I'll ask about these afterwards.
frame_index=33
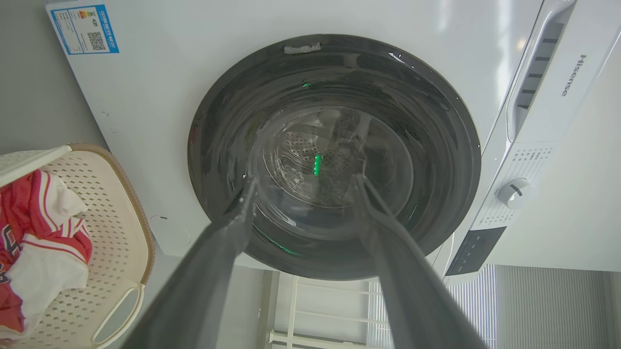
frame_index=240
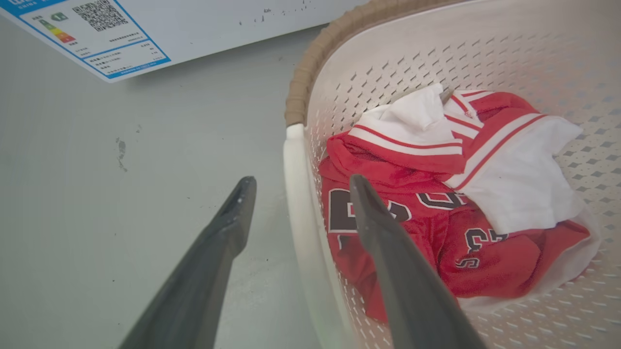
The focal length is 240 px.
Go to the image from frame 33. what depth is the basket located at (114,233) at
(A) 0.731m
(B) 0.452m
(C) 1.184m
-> (B)
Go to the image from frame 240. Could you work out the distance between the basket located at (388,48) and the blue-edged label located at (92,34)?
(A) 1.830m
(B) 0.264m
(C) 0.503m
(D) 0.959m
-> (B)
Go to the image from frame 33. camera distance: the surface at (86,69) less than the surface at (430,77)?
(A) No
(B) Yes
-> (A)
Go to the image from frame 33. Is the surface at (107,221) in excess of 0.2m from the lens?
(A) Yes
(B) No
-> (A)
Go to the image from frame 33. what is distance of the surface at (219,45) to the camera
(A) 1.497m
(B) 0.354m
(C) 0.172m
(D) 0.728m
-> (B)
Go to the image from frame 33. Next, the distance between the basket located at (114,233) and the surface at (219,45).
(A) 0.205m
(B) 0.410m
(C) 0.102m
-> (B)
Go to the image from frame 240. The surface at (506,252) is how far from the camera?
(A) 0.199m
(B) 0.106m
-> (A)
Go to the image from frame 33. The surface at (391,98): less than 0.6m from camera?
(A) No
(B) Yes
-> (B)
